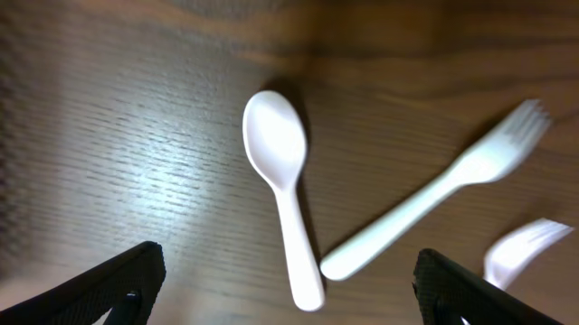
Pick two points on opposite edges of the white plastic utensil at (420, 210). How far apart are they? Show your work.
Real size ≈ 16.0 cm
Endpoints: (333, 279), (546, 114)
Size in pixels = √((546 − 333)² + (279 − 114)²) = 269 px
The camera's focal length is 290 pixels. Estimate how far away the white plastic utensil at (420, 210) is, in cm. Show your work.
Depth = focal length × real size / size in pixels = 290 × 16.0 / 269 = 17.2 cm
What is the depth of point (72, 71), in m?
0.151
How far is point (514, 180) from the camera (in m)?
0.178
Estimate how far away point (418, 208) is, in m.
0.181
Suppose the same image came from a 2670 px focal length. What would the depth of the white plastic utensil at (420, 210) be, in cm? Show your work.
Depth = focal length × real size / size in pixels = 2670 × 16.0 / 269 = 158.8 cm
